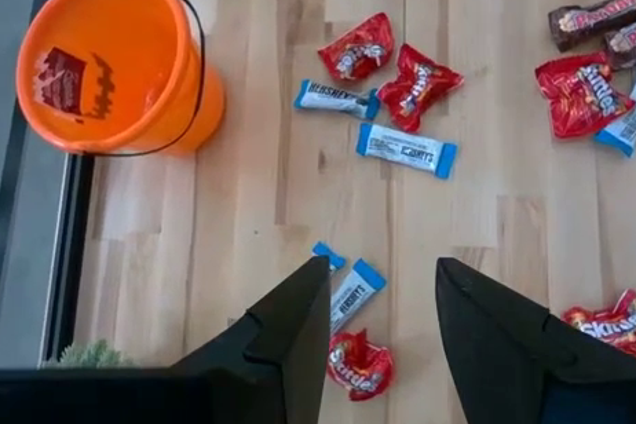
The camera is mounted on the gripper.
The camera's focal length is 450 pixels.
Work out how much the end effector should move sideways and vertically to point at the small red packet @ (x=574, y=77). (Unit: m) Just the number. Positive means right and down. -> +0.196, -0.022
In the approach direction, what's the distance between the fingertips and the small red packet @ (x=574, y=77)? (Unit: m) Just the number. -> 0.315
